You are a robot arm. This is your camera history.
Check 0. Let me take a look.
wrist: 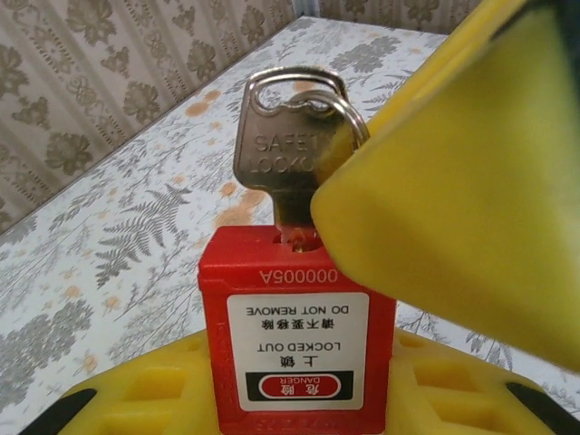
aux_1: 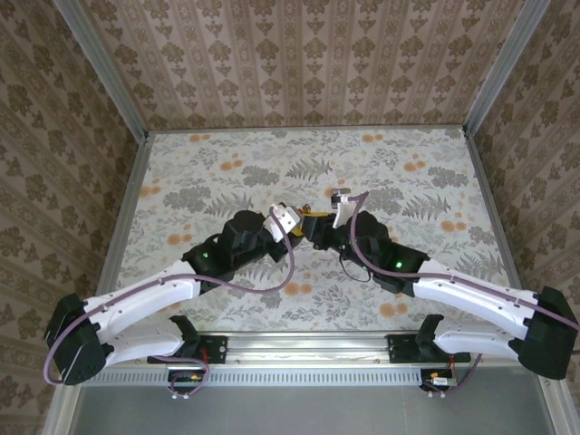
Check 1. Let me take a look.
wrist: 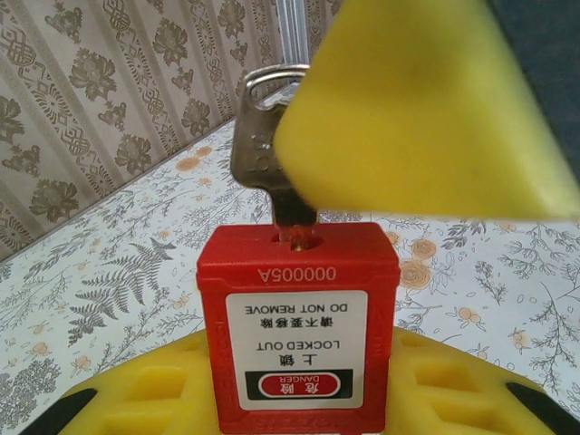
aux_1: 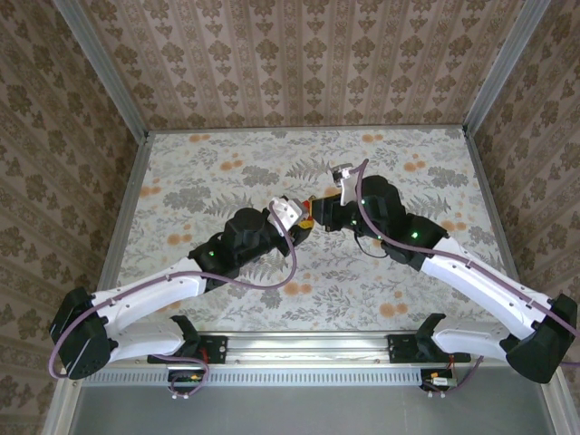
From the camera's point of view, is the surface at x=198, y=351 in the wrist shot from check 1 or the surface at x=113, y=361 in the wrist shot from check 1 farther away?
the surface at x=113, y=361 in the wrist shot from check 1
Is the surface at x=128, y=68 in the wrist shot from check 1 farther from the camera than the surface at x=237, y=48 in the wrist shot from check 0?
no
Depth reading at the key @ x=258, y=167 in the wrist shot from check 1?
around 6.6 centimeters
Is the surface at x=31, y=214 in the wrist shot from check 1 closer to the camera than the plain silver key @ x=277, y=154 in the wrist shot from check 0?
no
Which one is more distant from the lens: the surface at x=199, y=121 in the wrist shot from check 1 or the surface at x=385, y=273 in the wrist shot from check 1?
the surface at x=199, y=121 in the wrist shot from check 1
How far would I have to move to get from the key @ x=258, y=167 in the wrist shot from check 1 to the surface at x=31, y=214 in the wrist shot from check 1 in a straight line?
around 58.7 centimeters
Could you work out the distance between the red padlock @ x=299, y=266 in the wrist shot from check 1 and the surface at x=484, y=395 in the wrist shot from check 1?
around 3.9 centimeters
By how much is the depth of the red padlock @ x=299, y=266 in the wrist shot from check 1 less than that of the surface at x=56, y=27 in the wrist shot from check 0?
39.7 centimeters
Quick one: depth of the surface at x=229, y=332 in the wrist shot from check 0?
around 6.9 centimeters
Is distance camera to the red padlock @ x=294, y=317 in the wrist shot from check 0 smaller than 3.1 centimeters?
no
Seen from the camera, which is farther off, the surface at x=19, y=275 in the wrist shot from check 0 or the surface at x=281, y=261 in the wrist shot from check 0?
the surface at x=19, y=275 in the wrist shot from check 0
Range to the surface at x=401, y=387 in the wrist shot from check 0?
around 6.3 centimeters
